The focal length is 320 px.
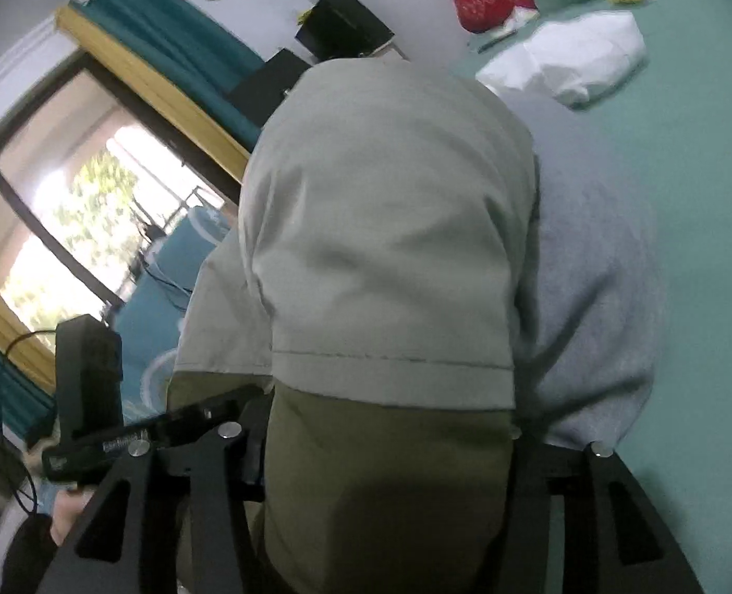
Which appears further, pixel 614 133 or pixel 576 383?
pixel 614 133

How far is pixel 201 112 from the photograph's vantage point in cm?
116.8

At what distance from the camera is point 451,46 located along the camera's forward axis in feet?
4.47

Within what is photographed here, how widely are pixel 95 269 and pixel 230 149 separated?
2.18 m

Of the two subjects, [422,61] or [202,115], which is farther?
[422,61]

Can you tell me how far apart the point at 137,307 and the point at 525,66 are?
100.4 cm

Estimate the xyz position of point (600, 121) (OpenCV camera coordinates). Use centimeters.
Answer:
(18.2, -13.5, 17.2)

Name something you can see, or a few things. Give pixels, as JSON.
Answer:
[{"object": "sheet", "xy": [711, 255]}, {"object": "grey garment", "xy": [597, 282]}]

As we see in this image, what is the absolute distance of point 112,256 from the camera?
229.6 centimetres

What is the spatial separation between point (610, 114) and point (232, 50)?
200.8cm

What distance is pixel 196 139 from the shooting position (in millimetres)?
1219

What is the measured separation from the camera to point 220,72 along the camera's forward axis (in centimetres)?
135.5

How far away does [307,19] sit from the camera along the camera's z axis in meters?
1.30

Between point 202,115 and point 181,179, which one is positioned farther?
point 181,179

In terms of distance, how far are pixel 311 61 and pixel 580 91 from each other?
200.0 centimetres

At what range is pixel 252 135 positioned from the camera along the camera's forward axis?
1268mm

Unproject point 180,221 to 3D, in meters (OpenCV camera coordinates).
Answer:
(-0.554, -0.220, 0.822)

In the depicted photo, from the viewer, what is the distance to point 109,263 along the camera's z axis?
2.29 m
